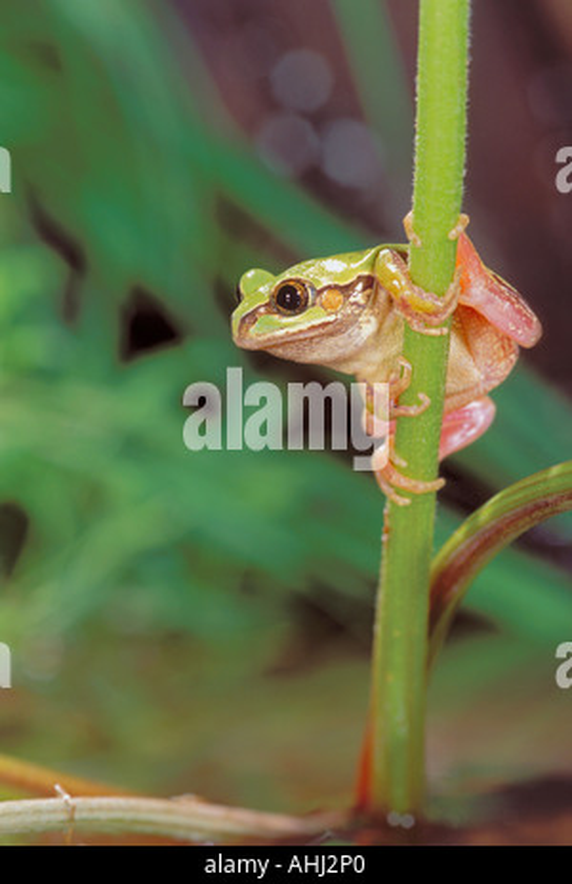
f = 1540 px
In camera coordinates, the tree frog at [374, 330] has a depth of 7 inches.
